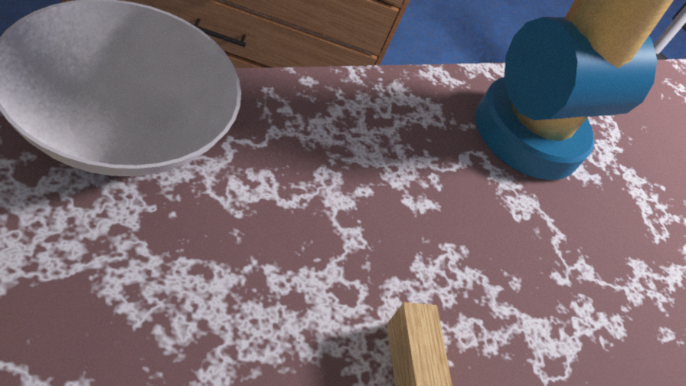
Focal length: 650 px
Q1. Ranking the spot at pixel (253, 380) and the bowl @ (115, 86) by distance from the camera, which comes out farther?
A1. the bowl @ (115, 86)

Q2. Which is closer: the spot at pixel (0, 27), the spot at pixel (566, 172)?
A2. the spot at pixel (566, 172)

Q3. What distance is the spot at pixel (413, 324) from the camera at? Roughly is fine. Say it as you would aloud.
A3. forty-eight centimetres

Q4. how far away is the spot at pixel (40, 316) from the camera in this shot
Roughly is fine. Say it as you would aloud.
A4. forty-three centimetres

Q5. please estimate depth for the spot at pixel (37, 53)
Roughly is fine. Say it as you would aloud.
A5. fifty-three centimetres

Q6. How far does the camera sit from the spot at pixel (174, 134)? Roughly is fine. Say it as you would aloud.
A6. fifty-five centimetres

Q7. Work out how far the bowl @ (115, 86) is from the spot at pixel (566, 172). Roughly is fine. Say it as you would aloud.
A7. forty-four centimetres

